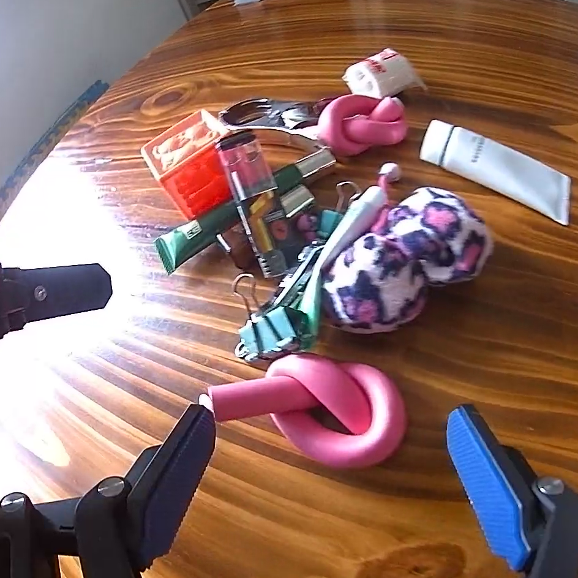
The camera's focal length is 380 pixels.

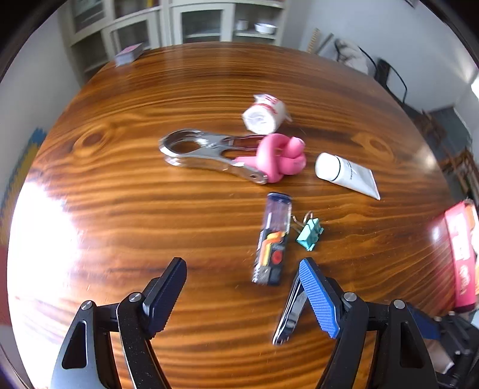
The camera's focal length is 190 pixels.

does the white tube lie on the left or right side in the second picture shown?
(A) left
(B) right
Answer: B
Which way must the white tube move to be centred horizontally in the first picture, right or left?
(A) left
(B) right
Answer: A
